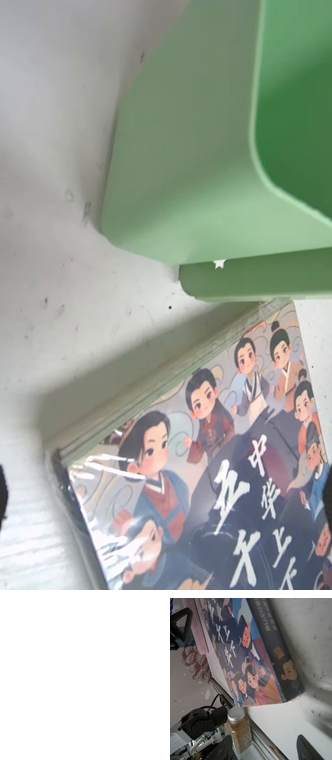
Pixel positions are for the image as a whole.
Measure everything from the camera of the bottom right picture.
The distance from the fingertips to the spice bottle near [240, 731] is 16.7 cm.
